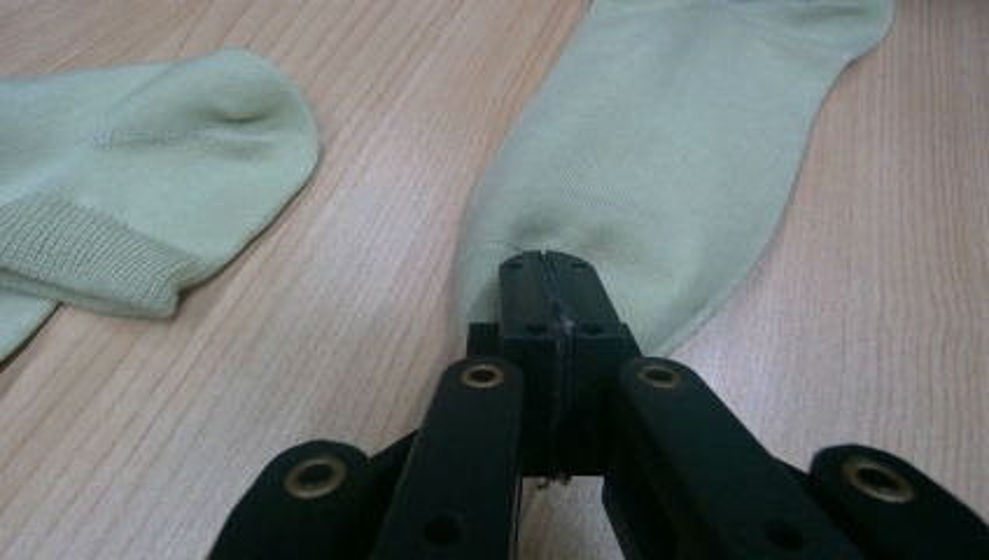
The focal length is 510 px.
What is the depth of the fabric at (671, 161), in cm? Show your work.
Actual size ≈ 7.4 cm
Endpoints: (542, 87), (777, 221)
Size in pixels = √((777 - 542)² + (221 - 87)²) = 271 px
Depth = focal length · actual size / size in pixels = 510 · 7.4 / 271 = 13.9 cm
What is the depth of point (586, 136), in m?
0.136
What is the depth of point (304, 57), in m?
0.155
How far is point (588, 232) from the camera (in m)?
0.107
